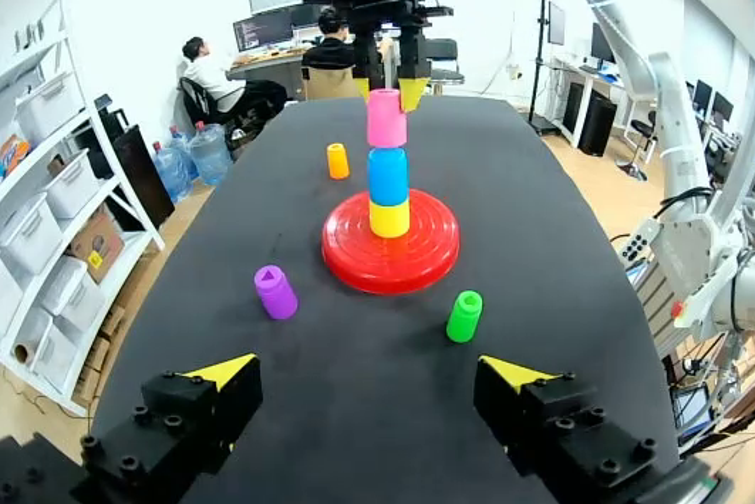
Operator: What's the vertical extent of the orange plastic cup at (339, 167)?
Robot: 5 cm
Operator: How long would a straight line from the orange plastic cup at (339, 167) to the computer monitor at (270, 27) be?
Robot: 293 cm
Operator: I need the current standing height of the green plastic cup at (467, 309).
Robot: 5 cm
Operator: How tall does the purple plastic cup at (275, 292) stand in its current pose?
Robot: 5 cm
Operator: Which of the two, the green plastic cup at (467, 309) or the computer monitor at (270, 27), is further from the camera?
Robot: the computer monitor
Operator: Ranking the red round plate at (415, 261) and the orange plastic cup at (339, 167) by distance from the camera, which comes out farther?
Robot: the orange plastic cup
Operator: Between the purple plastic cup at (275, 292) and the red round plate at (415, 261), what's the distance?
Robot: 15 cm
